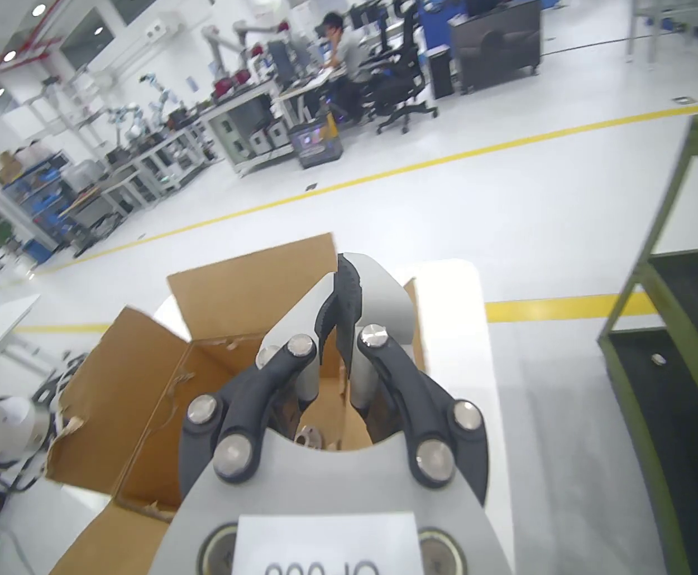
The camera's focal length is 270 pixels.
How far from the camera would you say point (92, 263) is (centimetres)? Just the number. 334.8
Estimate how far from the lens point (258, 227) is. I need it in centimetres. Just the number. 234.5
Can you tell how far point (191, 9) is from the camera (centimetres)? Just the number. 422.5
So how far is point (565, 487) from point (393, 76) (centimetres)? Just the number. 329.5
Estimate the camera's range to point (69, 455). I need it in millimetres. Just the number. 286
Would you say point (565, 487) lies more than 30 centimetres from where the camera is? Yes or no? Yes
